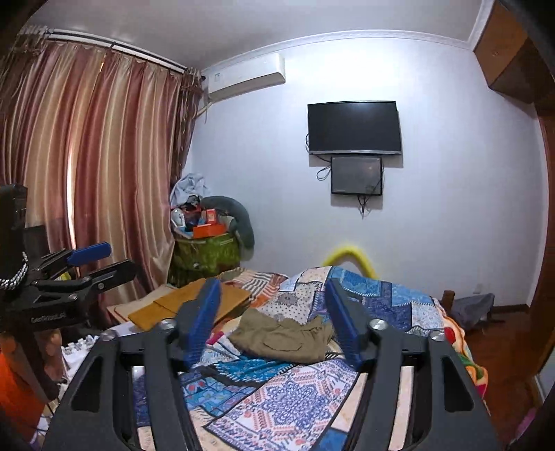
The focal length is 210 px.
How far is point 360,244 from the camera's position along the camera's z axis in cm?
160.7

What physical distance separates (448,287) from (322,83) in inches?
80.99

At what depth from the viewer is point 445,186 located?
1.23 meters

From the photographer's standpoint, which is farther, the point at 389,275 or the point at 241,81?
the point at 241,81

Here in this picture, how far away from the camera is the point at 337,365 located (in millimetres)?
415

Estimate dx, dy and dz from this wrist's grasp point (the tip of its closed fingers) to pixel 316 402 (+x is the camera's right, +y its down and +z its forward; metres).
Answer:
(0.088, 0.306, 0.192)

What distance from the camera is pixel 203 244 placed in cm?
169.8

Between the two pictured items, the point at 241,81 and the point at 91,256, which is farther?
the point at 241,81

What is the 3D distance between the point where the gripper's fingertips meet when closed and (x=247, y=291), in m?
0.96

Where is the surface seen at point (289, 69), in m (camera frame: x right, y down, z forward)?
(0.168, -1.526, 1.609)

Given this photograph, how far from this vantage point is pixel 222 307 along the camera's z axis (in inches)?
34.38

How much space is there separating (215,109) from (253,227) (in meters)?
1.38

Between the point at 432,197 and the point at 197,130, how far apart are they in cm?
244.7

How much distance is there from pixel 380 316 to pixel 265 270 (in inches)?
55.54

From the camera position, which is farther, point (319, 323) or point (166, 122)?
point (166, 122)

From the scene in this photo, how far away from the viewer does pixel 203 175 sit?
7.203 feet

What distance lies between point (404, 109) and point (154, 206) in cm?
230.5

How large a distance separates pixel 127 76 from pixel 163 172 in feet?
3.60

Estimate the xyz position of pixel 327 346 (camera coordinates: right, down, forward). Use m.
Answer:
(0.155, 0.317, 0.513)

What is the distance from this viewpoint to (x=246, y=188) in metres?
1.99

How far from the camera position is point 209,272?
5.598 ft

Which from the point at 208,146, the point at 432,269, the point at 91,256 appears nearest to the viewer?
the point at 91,256

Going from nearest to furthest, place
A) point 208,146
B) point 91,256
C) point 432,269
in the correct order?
1. point 91,256
2. point 432,269
3. point 208,146

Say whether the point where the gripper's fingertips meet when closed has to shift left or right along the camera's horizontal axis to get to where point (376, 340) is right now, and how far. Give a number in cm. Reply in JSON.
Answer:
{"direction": "right", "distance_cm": 4.0}

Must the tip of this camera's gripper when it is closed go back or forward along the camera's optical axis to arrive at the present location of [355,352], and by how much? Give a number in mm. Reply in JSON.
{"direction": "back", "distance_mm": 61}

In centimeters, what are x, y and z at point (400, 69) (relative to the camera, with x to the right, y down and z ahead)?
(109.1, -137.0, 117.7)

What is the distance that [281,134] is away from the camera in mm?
1761
